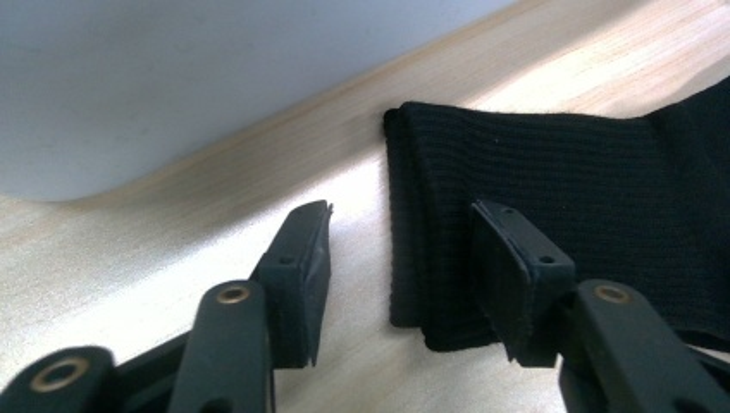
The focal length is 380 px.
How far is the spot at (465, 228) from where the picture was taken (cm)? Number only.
9.9
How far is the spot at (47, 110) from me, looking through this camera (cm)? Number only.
7.2
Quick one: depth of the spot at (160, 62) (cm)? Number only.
7.6
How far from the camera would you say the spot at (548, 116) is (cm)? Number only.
12.0
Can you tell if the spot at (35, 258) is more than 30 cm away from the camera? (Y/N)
N
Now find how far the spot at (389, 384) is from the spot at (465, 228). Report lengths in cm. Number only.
5.0
